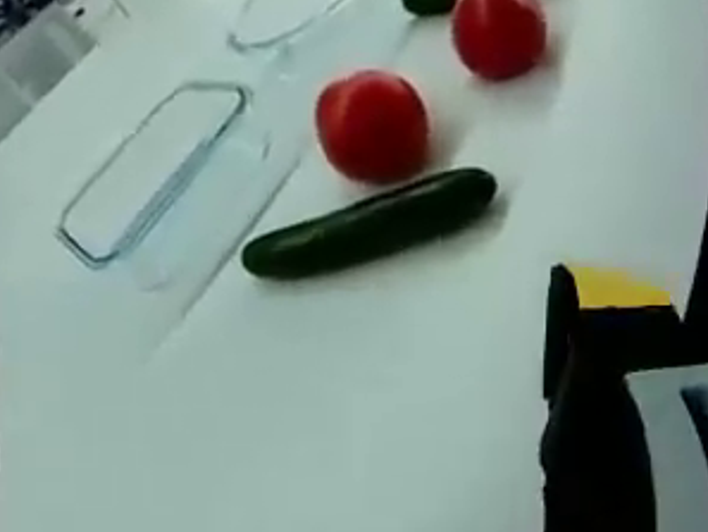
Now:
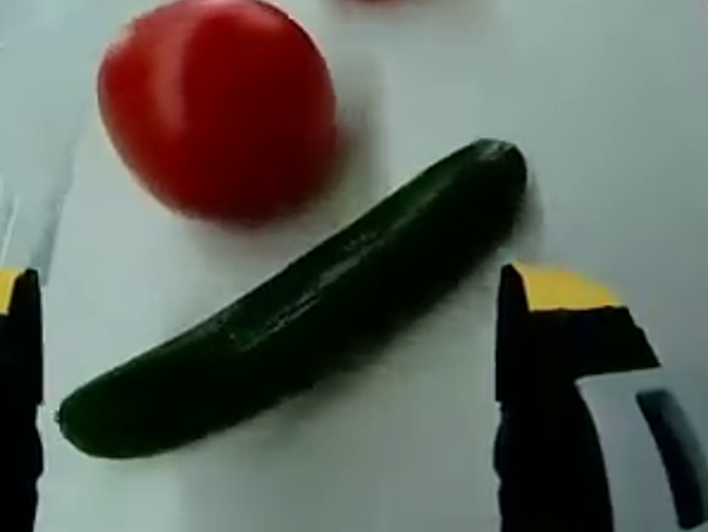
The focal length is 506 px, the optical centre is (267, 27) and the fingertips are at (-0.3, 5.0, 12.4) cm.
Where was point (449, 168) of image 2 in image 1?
[449, 176]
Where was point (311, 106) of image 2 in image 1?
[406, 132]
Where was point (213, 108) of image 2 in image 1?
[361, 129]
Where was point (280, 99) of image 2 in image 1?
[389, 126]
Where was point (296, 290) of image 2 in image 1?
[347, 215]
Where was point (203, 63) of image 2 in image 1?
[358, 105]
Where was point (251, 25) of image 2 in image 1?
[387, 90]
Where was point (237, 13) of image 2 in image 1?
[380, 83]
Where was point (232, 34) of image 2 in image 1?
[376, 94]
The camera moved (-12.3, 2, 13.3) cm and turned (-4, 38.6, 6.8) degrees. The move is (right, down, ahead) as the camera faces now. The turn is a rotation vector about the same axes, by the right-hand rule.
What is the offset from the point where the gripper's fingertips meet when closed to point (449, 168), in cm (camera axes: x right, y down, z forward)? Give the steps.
Match in image 1: (449, 176)
Lens distortion: significant, but it mostly cancels in the depth
With the camera's turn undone = (449, 176) rotated by (4, -38.6, -6.8) degrees = (109, 134)
Shift in x = 109 - 449 = -340 px
Pixels from centre = 109 - 267 = -158 px
Depth = (focal length * move right - pixels from centre * move ahead) / shift = (506 * (-12.3) - (-158) * 13.3) / (-340) = (-6223.8 - (-2101.4)) / (-340) = -4122.4 / (-340) = 12.1 cm
Right of the camera ~ 4.7 cm
Down from the camera ~ 3.6 cm
Offset = (right, down, depth) - fingertips = (4.7, 3.6, 12.1) - (-0.3, 5.0, 12.4) = (5.0, -1.4, -0.3) cm
Is that point where the fingertips would close? maybe
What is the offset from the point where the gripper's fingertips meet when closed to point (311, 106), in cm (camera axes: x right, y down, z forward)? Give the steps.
Match in image 1: (406, 132)
Lens distortion: small
With the camera's turn undone = (406, 132) rotated by (4, -38.6, -6.8) degrees = (61, 102)
Shift in x = 61 - 311 = -250 px
Pixels from centre = 61 - 267 = -206 px
Depth = (focal length * move right - pixels from centre * move ahead) / shift = (506 * (-12.3) - (-206) * 13.3) / (-250) = (-6223.8 - (-2739.8)) / (-250) = -3484 / (-250) = 13.9 cm
Right of the camera = (x - centre x) * depth / focal length = (311 - 267) * 13.9 / 506 = 1.2 cm
Down from the camera = (y - centre y) * depth / focal length = (106 - 27) * 13.9 / 506 = 2.2 cm
Offset = (right, down, depth) - fingertips = (1.2, 2.2, 13.9) - (-0.3, 5.0, 12.4) = (1.5, -2.8, 1.5) cm
Is that point where the fingertips would close? no
